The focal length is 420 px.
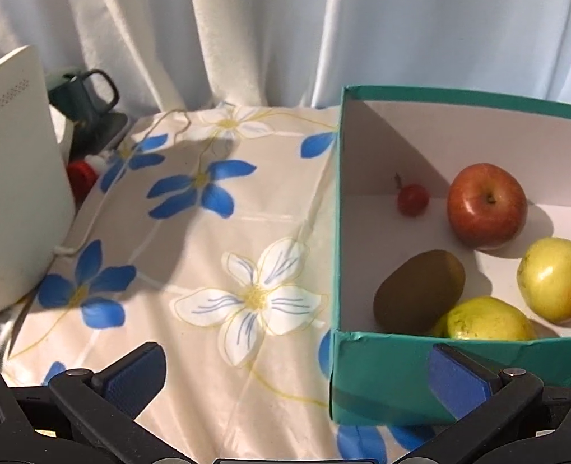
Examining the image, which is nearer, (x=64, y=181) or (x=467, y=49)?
(x=64, y=181)

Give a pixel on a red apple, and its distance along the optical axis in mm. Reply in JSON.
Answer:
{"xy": [487, 204], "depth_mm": 283}

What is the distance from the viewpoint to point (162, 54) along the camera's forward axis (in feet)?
1.546

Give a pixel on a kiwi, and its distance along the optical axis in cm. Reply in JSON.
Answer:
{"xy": [419, 291], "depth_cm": 24.8}

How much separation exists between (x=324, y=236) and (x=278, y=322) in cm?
8.4

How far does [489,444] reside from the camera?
6.4cm

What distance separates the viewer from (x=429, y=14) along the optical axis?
1.308 feet

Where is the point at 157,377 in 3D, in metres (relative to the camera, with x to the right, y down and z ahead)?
(-0.040, 0.044, 0.119)

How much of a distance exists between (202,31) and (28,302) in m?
0.323

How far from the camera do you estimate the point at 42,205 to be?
1.092ft

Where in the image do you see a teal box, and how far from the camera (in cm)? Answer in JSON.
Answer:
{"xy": [559, 360], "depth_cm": 14.8}

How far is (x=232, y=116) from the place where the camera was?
18.69 inches

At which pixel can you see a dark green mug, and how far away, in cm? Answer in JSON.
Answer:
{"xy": [83, 97], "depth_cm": 44.9}

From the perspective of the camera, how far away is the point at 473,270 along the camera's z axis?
0.297 m

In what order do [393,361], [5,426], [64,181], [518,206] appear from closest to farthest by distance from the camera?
[5,426]
[393,361]
[518,206]
[64,181]

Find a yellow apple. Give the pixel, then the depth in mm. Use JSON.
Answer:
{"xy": [558, 278], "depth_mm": 232}

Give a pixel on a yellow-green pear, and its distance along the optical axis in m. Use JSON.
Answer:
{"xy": [490, 320], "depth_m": 0.203}

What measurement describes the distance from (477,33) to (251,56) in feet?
0.870

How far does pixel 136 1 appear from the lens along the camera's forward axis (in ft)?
1.278

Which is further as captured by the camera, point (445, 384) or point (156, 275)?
point (156, 275)

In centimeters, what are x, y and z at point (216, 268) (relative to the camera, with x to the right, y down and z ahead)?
(-5.3, 2.8, 32.1)

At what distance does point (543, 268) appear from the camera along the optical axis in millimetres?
239

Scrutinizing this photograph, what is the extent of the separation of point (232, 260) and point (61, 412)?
0.820 feet
